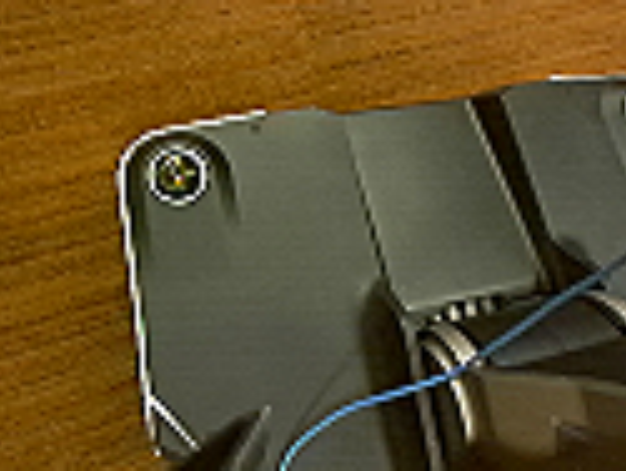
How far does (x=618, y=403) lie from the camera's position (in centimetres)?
23.0

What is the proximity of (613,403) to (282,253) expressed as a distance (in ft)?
0.931

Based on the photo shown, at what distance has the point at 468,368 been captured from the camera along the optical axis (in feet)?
1.094

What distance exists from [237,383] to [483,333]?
0.700 ft

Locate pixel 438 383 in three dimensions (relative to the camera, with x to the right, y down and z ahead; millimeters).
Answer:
(96, 113, 345)

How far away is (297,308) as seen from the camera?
1.387 ft

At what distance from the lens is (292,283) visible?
16.86 inches

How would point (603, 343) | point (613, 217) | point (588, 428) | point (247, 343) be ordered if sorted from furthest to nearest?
point (613, 217), point (247, 343), point (603, 343), point (588, 428)

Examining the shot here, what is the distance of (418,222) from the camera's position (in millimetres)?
486

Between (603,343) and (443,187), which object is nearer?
(603,343)

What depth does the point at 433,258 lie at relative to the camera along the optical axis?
478mm

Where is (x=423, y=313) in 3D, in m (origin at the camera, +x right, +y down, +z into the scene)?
(0.111, 0.078, 0.455)

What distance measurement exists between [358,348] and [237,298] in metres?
0.120

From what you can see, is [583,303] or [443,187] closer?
[583,303]

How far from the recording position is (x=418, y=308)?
1.497ft

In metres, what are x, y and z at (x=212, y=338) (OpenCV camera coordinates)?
(-0.089, 0.092, 0.410)

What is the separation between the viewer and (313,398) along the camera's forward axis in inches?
15.89

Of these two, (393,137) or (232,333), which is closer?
(232,333)

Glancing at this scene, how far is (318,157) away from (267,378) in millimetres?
218

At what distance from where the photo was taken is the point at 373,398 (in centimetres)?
39.7

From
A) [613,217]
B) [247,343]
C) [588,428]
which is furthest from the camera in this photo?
[613,217]

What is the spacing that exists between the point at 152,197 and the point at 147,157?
0.135 ft

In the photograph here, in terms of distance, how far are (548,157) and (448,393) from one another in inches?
12.11
